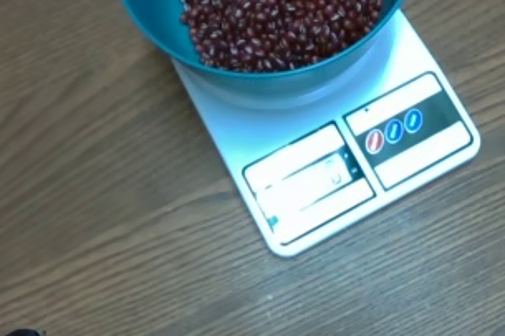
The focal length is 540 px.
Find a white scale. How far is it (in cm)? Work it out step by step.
Position in the image: (331, 148)
Edge pixels: (225, 164), (431, 58)
Size in pixels = √((431 − 225)² + (164 − 58)²) = 232 px
Physical size ≈ 15.2 cm
Depth = focal length × physical size / size in pixels = 540 × 15.2 / 232 = 35.4 cm
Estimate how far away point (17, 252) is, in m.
0.35
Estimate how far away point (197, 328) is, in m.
0.34
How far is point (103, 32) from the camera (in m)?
0.40
